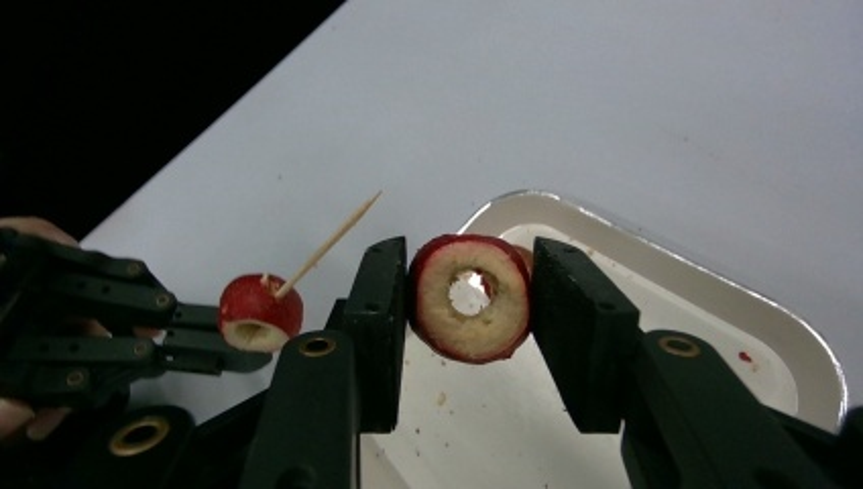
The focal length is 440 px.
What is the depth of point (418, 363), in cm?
20.8
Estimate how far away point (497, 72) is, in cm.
29.9
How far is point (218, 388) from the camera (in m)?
0.25
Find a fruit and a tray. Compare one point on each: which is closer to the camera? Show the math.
Fruit: pixel (469, 274), depth ~ 8.1 cm
Tray: pixel (487, 432), depth ~ 17.9 cm
Compare the depths: 8.1 < 17.9
Closer: fruit
